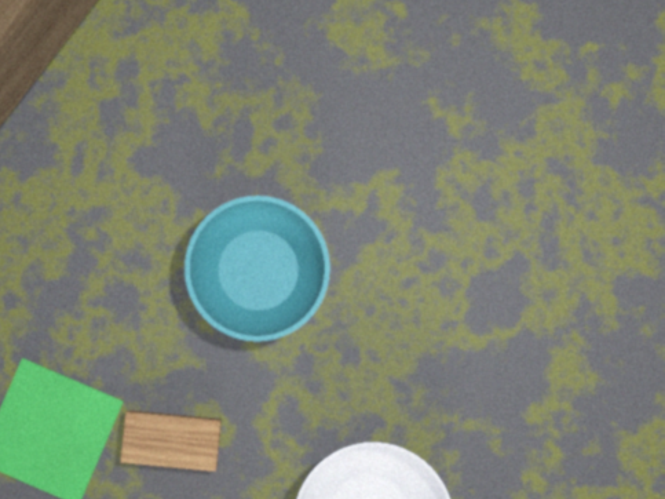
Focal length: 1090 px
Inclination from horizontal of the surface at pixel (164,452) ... 0 deg
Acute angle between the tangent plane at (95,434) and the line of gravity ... 90 deg
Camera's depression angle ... 86 deg
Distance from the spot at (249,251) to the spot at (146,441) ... 16 centimeters
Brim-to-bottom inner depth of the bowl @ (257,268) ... 4 centimeters
